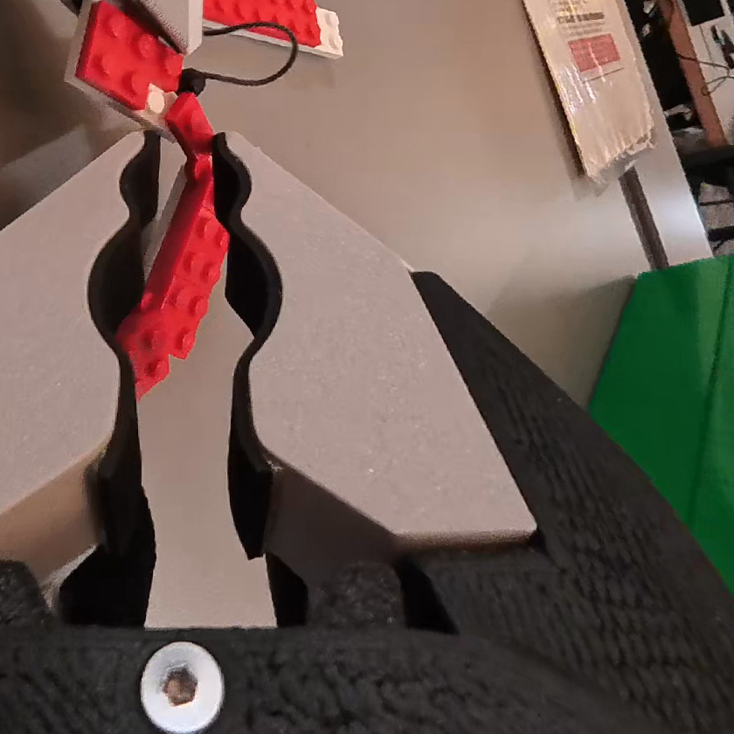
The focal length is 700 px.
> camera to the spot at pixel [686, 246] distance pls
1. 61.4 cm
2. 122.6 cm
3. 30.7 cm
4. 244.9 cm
1
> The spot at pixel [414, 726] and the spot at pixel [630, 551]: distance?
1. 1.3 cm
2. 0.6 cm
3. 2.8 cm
3
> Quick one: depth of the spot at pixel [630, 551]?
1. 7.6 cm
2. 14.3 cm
1
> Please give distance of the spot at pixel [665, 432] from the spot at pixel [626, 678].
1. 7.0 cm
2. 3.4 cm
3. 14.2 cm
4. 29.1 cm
4
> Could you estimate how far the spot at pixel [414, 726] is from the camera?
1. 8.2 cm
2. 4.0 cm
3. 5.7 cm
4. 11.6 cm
3
